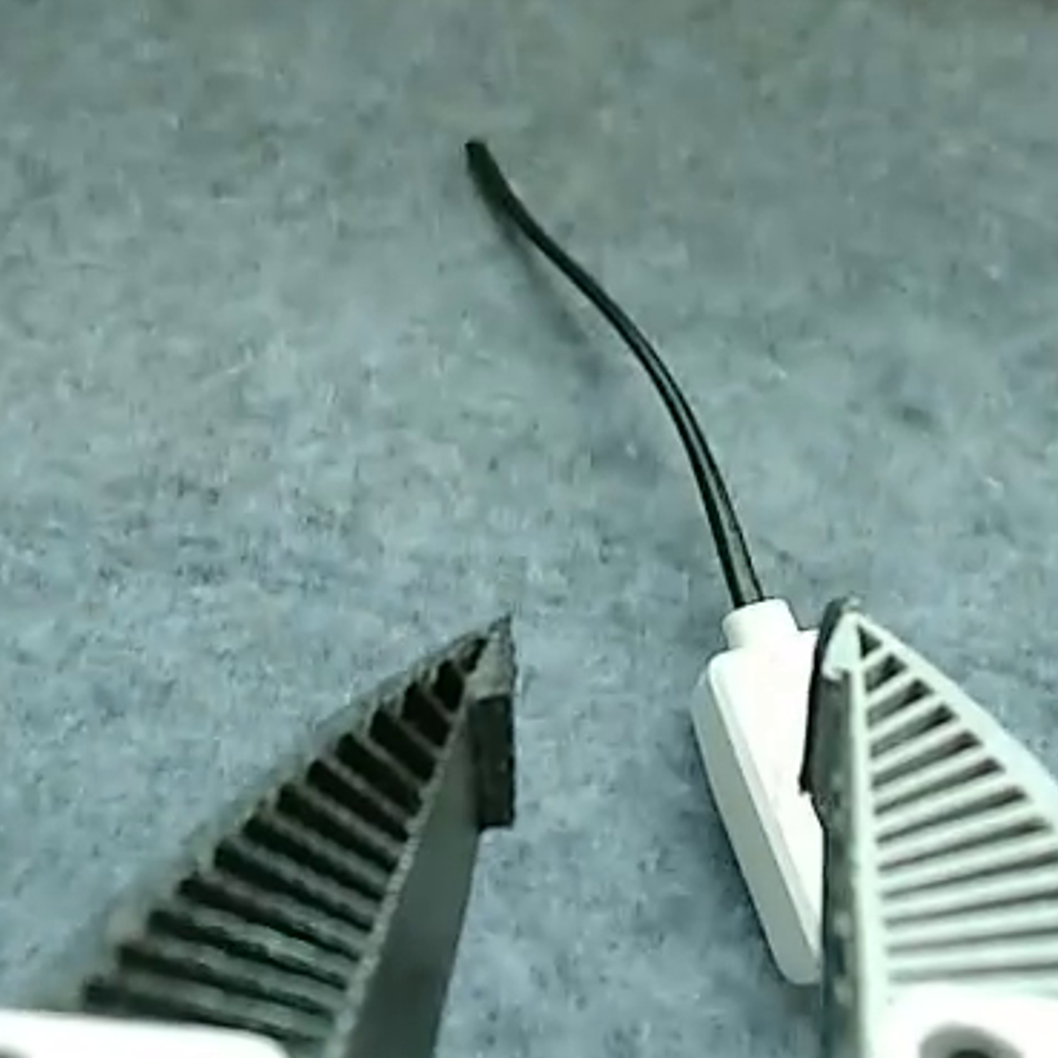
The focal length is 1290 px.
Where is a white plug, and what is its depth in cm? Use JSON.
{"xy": [752, 692], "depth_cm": 19.8}
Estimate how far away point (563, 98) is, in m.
0.29
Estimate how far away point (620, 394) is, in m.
0.25
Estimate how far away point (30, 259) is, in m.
0.25
